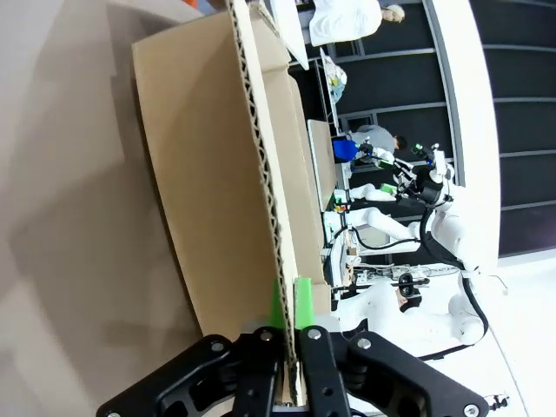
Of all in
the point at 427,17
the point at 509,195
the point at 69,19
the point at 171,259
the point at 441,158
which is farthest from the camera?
the point at 509,195

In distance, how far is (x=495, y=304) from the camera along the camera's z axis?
12.043 feet

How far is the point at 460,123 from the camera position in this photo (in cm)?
401.9

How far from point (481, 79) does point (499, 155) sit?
3.950 feet

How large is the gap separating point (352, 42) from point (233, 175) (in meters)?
4.965

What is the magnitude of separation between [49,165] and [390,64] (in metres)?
4.982

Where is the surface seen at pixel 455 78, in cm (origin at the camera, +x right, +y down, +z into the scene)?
(261.4, -197.6, 381.9)

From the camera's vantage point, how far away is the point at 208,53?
0.633ft

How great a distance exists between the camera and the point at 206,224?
8.88 inches

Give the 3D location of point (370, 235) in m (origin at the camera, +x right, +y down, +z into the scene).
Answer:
(0.826, 0.202, 2.717)

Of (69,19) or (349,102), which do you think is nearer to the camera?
(69,19)

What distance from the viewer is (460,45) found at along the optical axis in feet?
11.866

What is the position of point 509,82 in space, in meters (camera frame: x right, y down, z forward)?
(3.500, -1.966, 3.539)

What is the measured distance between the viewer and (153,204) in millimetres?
272

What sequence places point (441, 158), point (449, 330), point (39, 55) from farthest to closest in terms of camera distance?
point (449, 330) → point (441, 158) → point (39, 55)

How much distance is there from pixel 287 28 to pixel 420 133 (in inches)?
158.54

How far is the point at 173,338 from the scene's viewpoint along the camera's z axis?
0.270 meters

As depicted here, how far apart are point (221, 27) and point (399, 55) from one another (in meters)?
4.906

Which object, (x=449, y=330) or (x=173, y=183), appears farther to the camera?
(x=449, y=330)

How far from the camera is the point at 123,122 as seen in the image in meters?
0.239

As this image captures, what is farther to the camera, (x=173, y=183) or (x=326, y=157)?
(x=326, y=157)

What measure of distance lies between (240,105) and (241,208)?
0.227ft

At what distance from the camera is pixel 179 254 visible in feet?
0.800
